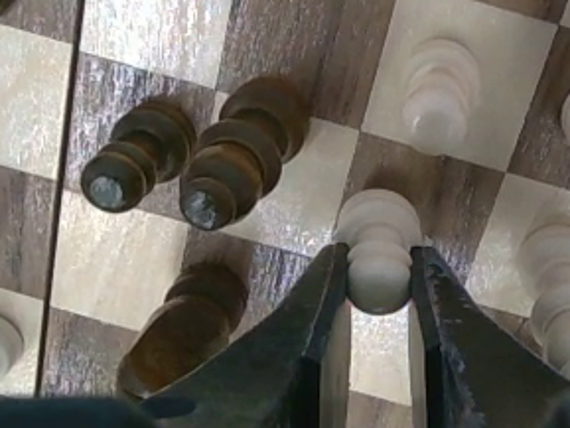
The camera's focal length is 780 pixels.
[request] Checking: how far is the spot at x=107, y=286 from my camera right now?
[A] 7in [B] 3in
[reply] A
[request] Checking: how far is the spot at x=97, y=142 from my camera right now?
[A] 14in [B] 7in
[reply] B
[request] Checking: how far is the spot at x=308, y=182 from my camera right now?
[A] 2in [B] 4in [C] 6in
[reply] C
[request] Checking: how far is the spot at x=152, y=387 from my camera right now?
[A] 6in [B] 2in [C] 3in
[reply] A
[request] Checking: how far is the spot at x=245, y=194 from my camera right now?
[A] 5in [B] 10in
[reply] A
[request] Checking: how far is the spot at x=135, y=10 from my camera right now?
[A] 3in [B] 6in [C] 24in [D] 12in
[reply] B
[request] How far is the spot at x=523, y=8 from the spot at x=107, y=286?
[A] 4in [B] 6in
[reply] A
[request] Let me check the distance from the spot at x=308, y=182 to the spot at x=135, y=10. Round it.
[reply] 2in
